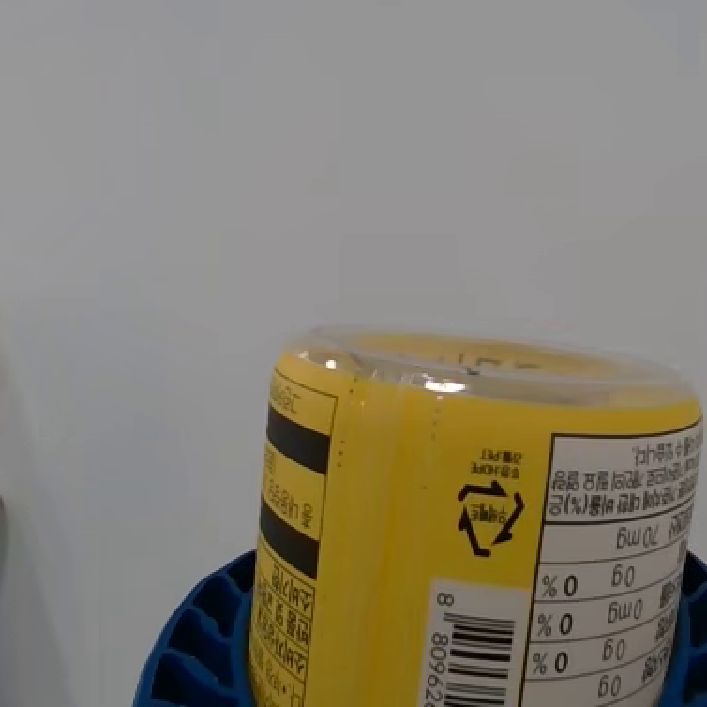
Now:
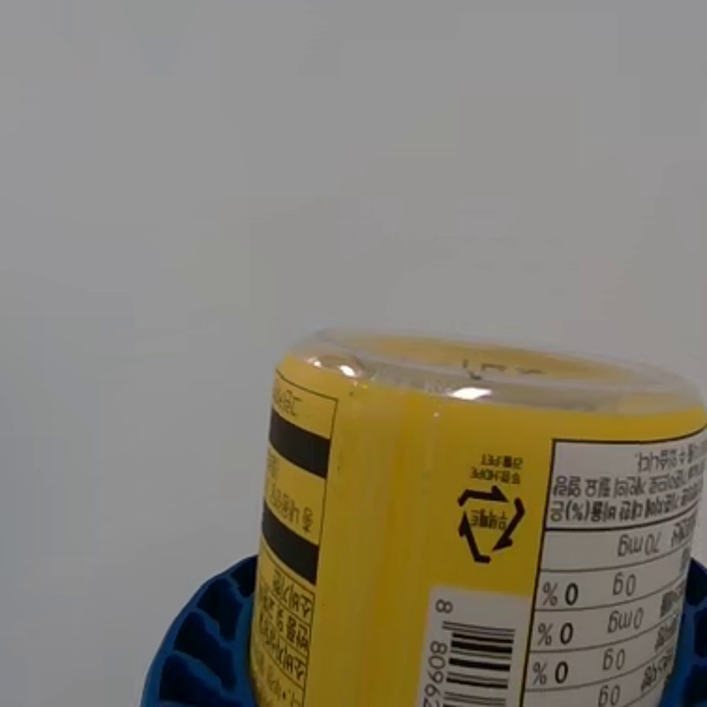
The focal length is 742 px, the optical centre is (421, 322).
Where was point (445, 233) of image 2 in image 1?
[494, 266]
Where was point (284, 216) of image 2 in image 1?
[365, 260]
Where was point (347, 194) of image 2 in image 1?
[414, 239]
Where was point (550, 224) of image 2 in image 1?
[576, 253]
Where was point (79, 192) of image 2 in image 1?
[199, 250]
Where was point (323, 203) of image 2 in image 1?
[395, 247]
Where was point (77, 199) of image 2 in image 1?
[198, 256]
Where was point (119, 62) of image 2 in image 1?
[215, 141]
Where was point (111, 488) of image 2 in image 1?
[257, 483]
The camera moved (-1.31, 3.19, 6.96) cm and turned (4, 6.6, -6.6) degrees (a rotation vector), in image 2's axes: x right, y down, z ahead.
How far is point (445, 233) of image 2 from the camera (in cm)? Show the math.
Same point in image 1: (494, 266)
Lens distortion: small
Without the rotation = (494, 266) rotated by (-4, -6.6, 6.6) degrees = (411, 322)
Disparity in y = 322 - 233 = 89 px
Pixels from centre = 322 - 322 = 0 px
Depth = (focal length * move down - pixels from centre * move ahead) / disparity = (742 * 3.19 - 0 * 6.96) / 89 = (2366.98 - 0) / 89 = 2366.98 / 89 = 26.6 cm
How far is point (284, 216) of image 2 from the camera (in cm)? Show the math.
Same point in image 1: (365, 260)
Lens distortion: small
Without the rotation = (365, 260) rotated by (-4, -6.6, 6.6) degrees = (283, 300)
Disparity in y = 300 - 216 = 84 px
Pixels from centre = 300 - 322 = -22 px
Depth = (focal length * move down - pixels from centre * move ahead) / disparity = (742 * 3.19 - (-22) * 6.96) / 84 = (2366.98 - (-153.12)) / 84 = 2520.1 / 84 = 30.0 cm
